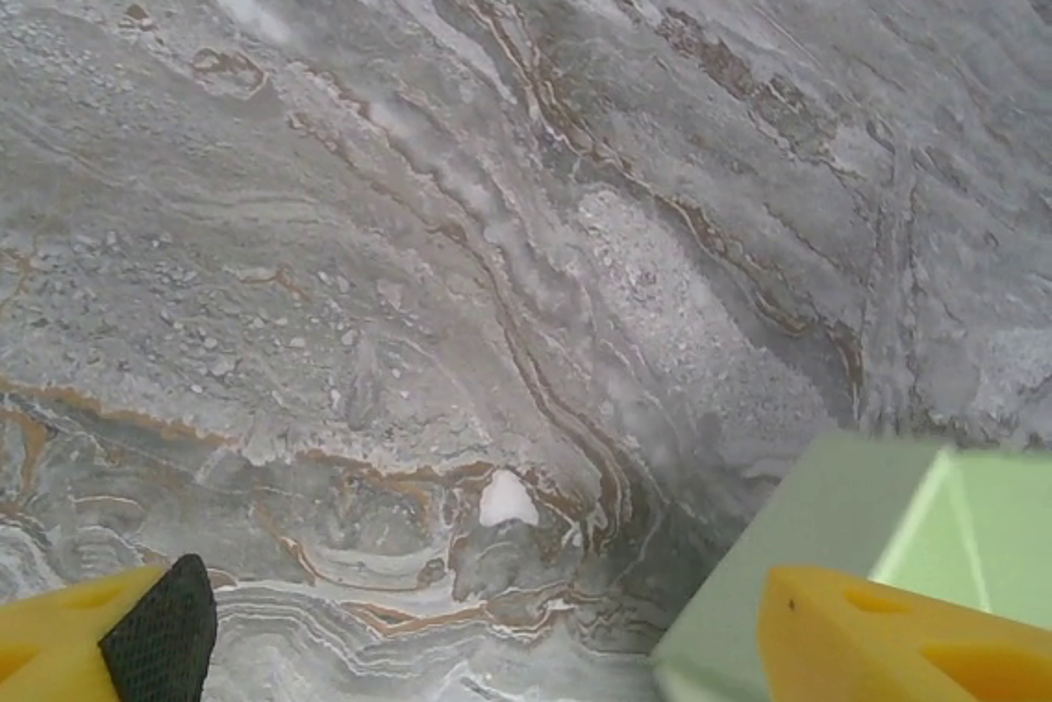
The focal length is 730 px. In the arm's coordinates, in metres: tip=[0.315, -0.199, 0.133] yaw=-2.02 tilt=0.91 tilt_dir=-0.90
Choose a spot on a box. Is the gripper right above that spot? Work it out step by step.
Box: pixel (812, 526)
Going straight down, the gripper lands at: (259, 596)
Error right in the picture ≈ 0.142 m
Error up in the picture ≈ 0.019 m
Picture right, in the arm's axes = (cos(yaw), sin(yaw)) = (cos(-2.02), sin(-2.02)) = (-0.434, -0.901)
Picture up, in the arm's axes = (-sin(yaw), cos(yaw)) = (0.901, -0.434)
Move = error right × picture right + error up × picture up = 0.142 × (-0.434, -0.901) + 0.019 × (0.901, -0.434) = (-0.045, -0.136) m
Target = tip + move = (0.315, -0.199) + (-0.045, -0.136) = (0.270, -0.335) m
Distance to move = √((-0.045)² + (-0.136)²) = 0.143 m
Lined up (within 0.02 m)? 0.143 ≥ 0.02, so no
